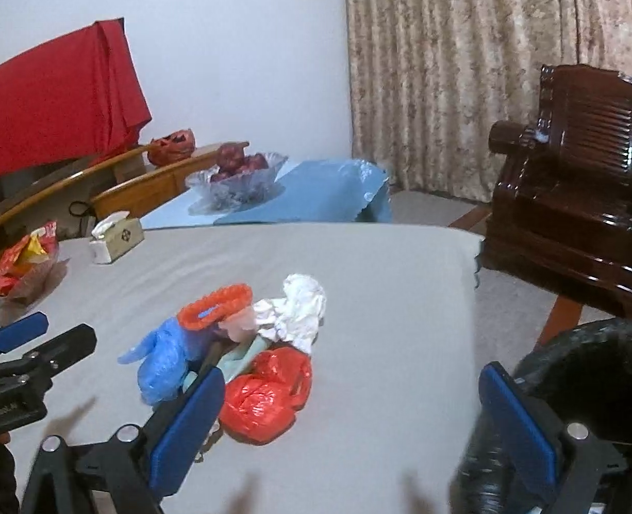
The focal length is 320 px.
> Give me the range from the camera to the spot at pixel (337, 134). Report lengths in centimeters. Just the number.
245.6
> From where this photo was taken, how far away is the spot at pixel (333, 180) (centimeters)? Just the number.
84.4
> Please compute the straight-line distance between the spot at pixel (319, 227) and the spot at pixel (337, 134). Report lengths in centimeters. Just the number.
213.2
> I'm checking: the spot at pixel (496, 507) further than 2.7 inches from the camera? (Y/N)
Y
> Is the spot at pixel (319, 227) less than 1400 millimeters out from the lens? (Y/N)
Y
